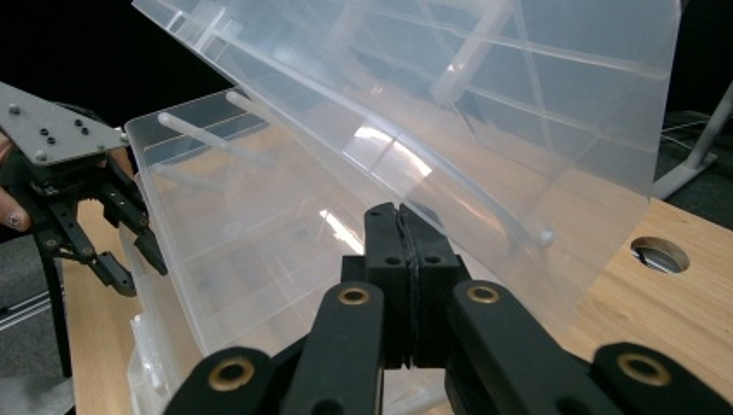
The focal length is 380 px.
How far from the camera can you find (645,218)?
1.349 feet

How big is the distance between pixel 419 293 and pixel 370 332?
0.02 m

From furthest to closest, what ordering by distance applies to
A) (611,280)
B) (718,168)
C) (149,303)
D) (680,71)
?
(680,71) > (718,168) > (611,280) > (149,303)

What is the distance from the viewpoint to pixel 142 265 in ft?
1.01

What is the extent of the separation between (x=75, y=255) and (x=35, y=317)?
1.18 meters

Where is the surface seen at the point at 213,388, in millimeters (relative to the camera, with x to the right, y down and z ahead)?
(-21, 25, 51)

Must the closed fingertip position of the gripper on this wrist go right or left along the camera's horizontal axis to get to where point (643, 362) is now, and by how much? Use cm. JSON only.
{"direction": "right", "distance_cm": 3.2}

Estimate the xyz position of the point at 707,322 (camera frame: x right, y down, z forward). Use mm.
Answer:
(289, 97, 316)

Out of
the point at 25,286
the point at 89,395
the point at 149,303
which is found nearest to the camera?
the point at 149,303

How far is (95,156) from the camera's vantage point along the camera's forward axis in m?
0.28

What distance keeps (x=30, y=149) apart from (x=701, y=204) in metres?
1.75

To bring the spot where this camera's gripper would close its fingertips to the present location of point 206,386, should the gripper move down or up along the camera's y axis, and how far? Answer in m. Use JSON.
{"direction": "down", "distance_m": 0.018}

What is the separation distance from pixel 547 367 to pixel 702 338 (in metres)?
0.37

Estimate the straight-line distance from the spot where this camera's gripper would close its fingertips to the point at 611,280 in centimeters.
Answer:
33.7

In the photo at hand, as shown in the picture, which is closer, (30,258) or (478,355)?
(478,355)

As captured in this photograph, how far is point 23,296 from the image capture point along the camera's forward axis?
118.4 cm

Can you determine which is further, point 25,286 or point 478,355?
point 25,286

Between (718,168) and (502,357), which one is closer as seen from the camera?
(502,357)

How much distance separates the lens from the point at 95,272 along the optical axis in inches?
11.17

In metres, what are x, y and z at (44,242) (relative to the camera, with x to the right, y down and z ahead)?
(-0.239, 0.026, 0.276)

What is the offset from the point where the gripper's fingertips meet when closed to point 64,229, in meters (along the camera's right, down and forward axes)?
(-0.232, 0.010, 0.164)

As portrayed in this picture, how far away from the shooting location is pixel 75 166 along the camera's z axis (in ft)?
0.87

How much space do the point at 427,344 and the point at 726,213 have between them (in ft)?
5.57

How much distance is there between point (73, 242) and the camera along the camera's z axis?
276mm

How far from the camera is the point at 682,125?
1641 millimetres

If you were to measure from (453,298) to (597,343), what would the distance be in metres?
0.31

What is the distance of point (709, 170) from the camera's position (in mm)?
1436
